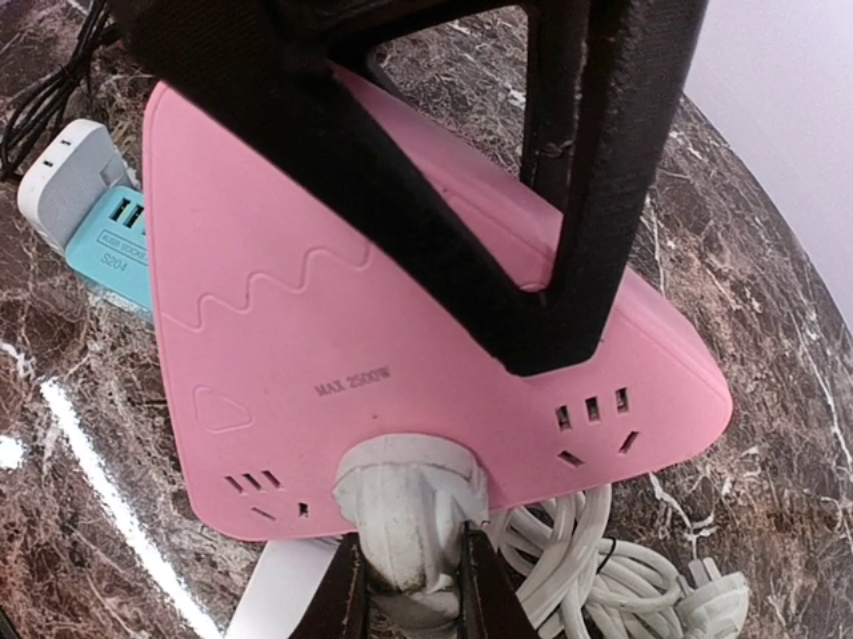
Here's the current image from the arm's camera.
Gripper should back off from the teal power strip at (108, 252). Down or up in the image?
down

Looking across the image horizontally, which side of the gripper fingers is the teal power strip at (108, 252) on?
left

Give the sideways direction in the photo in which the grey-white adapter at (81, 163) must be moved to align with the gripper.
right

